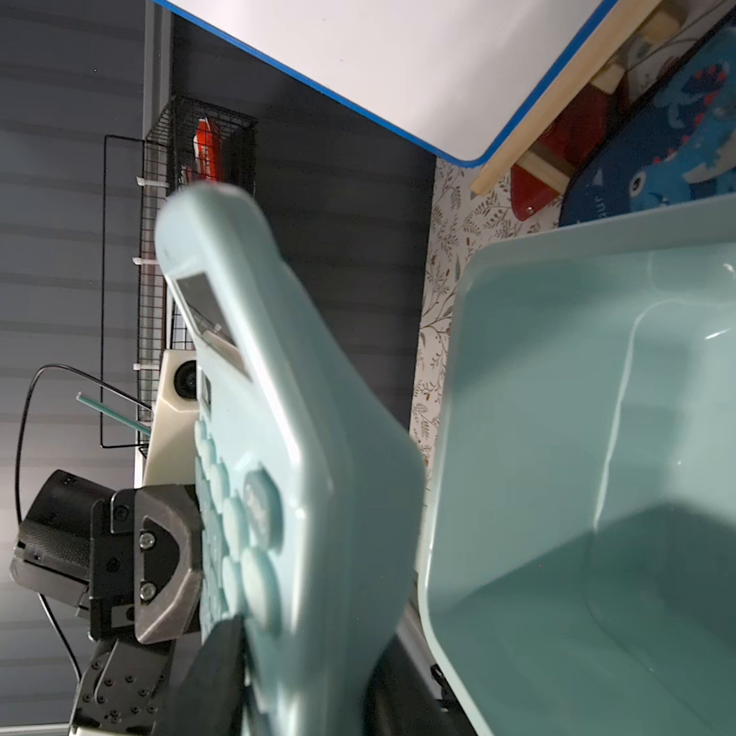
(1) Give me the side offset to the pale teal storage box located at (690, 588), measured from the fingertips. Use m. A rough figure will do. Number only. Count right as positive.
Solution: 0.21
(2) Report fingertip-to-calculator located at (310, 464) range. Use m. A rough figure will do. Number only.
Solution: 0.05
(3) Along the approach direction, how far must the gripper still advance to reach the pale teal storage box located at (690, 588) (m)? A rough figure will do. Number only.
Solution: 0.11
